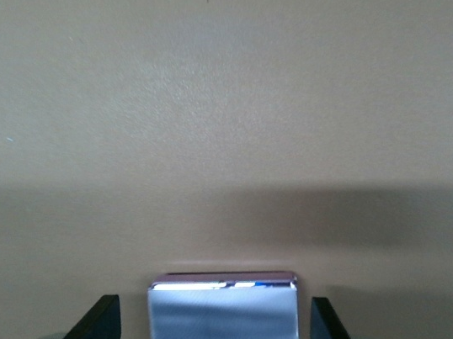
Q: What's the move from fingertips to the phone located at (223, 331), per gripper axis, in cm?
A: Right 0.2 cm, down 1.2 cm, back 0.5 cm
